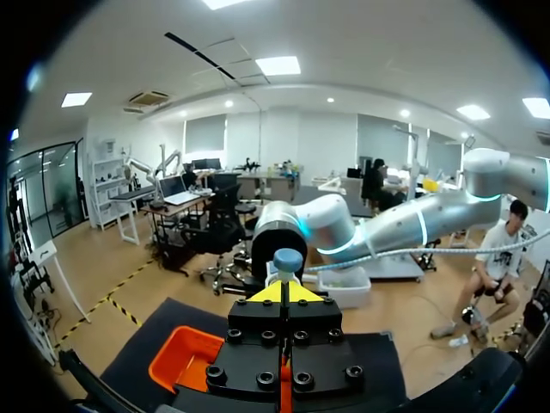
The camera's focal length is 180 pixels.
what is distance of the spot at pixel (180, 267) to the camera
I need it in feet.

6.0

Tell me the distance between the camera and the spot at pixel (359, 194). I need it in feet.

13.6

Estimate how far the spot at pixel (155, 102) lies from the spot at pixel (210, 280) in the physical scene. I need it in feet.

12.6

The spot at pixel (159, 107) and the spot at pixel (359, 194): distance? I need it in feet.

17.7

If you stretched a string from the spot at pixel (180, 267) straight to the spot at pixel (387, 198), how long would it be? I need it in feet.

13.5

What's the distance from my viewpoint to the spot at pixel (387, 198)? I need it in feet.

12.0

